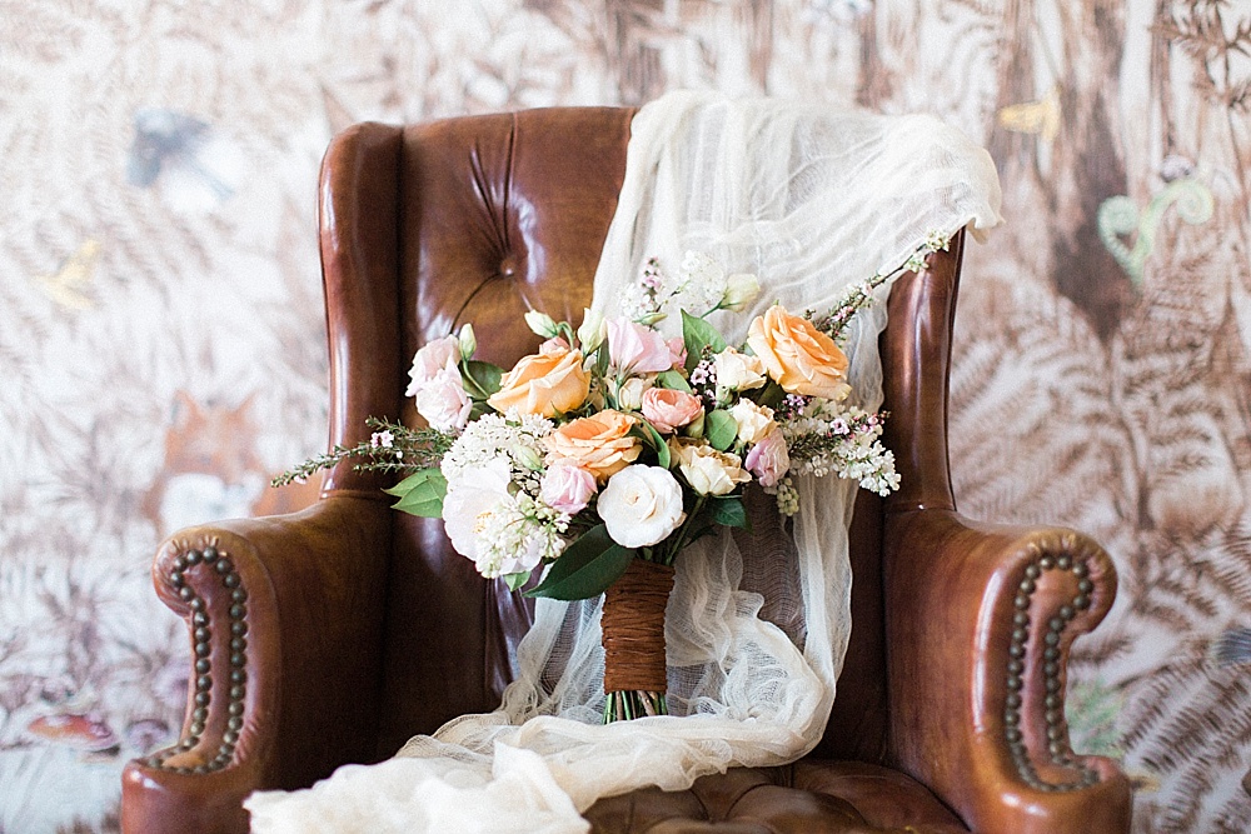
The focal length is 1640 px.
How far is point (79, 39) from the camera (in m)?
1.58
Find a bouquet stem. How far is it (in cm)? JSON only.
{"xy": [636, 642], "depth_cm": 118.4}
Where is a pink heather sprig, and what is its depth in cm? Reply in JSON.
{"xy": [870, 288], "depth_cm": 126.4}
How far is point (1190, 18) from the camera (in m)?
1.58
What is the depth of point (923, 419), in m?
1.31
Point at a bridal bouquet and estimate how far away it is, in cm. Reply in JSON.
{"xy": [626, 447], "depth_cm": 110.7}
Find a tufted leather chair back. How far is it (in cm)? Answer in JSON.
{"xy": [501, 268], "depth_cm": 143.7}
